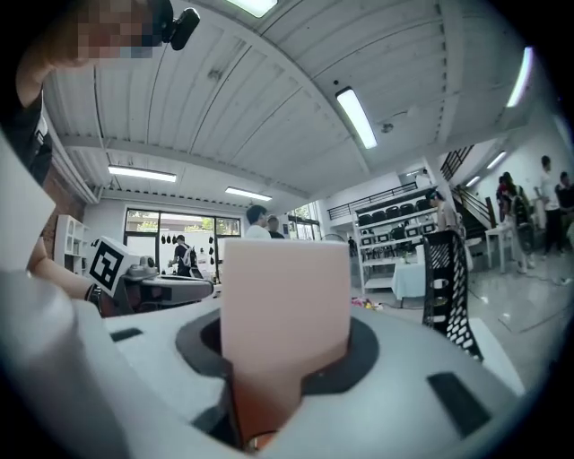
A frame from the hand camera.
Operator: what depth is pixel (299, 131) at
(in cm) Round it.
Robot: 181 centimeters.
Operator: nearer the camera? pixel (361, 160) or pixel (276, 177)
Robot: Pixel (361, 160).
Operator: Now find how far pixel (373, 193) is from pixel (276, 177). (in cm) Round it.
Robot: 630 centimeters.
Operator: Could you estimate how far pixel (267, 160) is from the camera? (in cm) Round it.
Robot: 246 centimeters.
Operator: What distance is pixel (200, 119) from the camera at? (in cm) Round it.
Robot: 134 centimeters.
